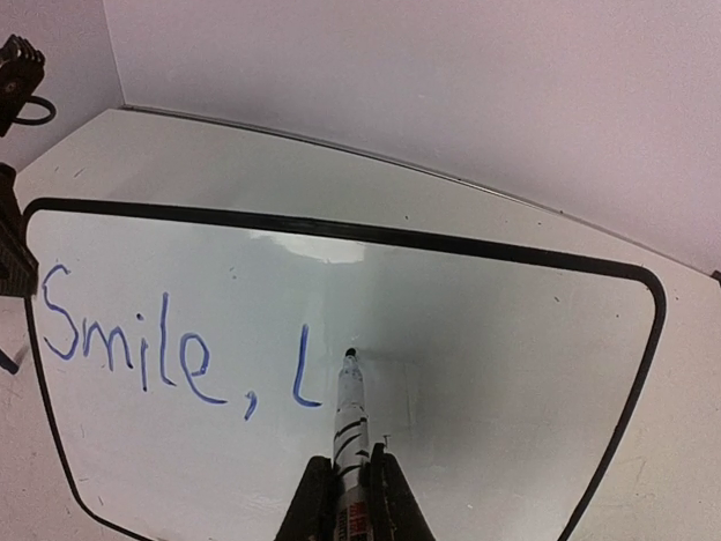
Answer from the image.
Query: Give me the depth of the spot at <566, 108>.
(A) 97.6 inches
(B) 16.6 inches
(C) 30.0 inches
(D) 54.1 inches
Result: B
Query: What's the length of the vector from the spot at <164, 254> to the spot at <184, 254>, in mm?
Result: 9 millimeters
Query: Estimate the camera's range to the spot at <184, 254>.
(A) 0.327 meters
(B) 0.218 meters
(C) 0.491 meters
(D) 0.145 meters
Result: D
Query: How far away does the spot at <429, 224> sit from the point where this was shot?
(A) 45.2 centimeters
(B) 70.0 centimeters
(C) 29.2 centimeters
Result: A
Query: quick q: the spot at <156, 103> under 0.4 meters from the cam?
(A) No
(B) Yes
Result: A
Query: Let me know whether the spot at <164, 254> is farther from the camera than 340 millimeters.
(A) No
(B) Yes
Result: A
